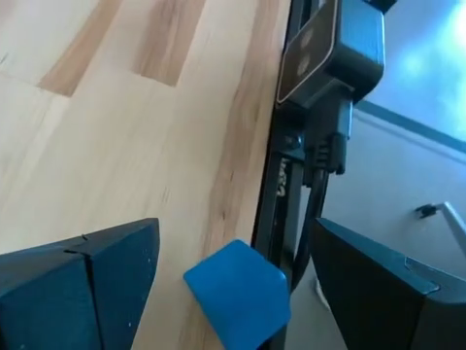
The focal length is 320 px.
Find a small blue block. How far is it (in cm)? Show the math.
Pixel: (236, 292)
Endpoints: (207, 317), (282, 273)
Size in the image = √((282 − 207)² + (317 − 273)²) = 87 px
Actual size ≈ 3.4 cm
Depth = focal length × actual size / size in the image = 320 × 3.4 / 87 = 12.5 cm
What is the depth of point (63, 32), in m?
0.162
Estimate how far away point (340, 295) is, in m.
0.087
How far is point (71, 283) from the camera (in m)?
0.055
